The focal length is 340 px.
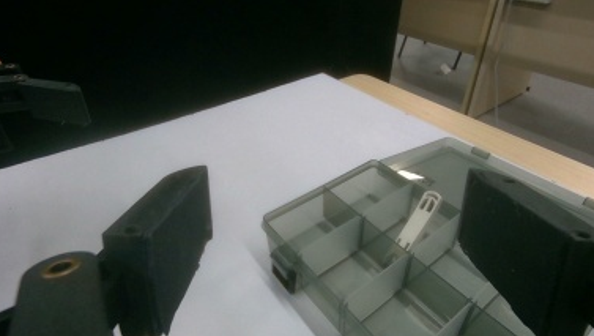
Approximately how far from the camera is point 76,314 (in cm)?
4.1

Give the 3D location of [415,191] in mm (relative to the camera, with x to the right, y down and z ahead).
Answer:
(106, 21, 304)

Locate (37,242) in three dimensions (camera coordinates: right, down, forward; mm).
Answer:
(-239, 68, 318)

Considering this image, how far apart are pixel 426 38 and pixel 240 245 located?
174.9 cm

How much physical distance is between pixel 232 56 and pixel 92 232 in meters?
0.613

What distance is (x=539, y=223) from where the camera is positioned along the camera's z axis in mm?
61

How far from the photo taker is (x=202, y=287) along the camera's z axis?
27.4cm

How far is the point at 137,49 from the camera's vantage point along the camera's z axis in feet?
2.264

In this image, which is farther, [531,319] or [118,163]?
[118,163]

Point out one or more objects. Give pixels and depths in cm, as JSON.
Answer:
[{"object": "box", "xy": [348, 273], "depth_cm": 27.7}]

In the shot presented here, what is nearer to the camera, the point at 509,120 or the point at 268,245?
the point at 268,245

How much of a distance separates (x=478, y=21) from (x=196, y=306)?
166.7 centimetres

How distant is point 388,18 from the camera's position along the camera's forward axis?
4.175 feet

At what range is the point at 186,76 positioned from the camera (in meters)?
0.783

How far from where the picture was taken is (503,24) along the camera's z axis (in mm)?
1400

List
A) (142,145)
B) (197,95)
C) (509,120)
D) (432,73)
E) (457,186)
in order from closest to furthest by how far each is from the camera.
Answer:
(457,186) → (142,145) → (197,95) → (509,120) → (432,73)

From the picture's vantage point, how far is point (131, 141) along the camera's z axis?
453 millimetres

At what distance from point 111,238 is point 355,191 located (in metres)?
0.295
